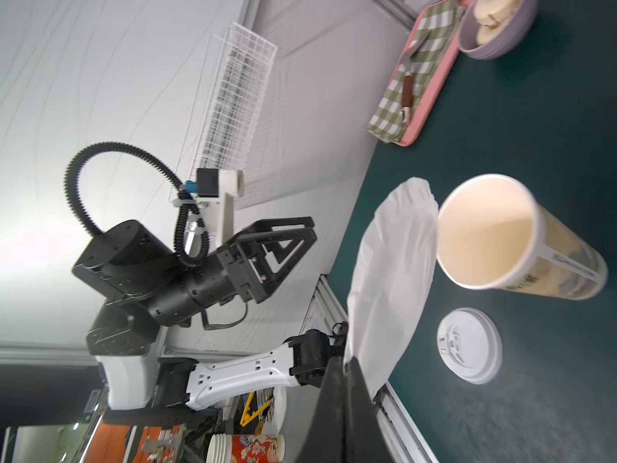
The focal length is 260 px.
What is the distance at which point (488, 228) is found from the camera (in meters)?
0.183

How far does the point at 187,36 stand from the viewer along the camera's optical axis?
0.550 metres

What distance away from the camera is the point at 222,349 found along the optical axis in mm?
851

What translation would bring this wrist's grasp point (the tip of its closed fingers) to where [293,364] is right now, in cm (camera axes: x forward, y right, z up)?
(37.3, -3.5, -16.9)

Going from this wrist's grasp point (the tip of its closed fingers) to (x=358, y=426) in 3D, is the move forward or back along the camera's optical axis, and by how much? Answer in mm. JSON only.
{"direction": "back", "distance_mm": 32}

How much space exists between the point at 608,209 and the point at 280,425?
2.893ft

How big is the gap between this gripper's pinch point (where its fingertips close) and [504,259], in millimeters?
154

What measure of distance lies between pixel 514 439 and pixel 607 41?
17.48 inches

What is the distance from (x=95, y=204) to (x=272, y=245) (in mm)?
527

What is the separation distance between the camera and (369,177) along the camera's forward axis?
680 millimetres

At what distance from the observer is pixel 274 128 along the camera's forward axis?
2.262ft

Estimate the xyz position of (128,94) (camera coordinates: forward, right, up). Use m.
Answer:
(0.560, -0.358, 0.258)

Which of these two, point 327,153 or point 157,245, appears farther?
point 327,153

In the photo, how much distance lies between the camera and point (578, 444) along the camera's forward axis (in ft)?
0.736

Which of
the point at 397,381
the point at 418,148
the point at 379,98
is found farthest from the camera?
the point at 379,98

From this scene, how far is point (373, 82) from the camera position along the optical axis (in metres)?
0.702

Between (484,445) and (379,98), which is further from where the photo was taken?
(379,98)

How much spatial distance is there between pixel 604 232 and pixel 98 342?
1.917 feet

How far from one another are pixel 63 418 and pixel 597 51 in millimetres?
1274

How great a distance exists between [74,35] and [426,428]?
860 millimetres

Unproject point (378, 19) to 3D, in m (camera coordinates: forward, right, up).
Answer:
(0.655, 0.186, 0.516)

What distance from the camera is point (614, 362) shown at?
0.213 metres

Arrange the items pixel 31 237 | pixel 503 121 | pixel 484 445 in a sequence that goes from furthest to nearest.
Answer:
pixel 31 237 → pixel 503 121 → pixel 484 445

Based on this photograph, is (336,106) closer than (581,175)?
No

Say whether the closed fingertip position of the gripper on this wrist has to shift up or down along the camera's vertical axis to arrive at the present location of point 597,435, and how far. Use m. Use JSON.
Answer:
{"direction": "down", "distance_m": 0.127}

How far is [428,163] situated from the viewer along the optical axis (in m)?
0.490

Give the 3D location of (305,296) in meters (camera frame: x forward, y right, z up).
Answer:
(0.857, -0.004, -0.197)
